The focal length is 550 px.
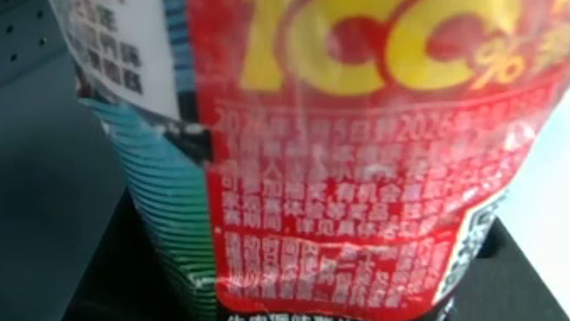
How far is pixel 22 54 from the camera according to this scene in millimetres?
360

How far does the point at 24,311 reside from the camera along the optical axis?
0.871 ft

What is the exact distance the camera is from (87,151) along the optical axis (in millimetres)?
341

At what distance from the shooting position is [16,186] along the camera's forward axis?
0.31 metres
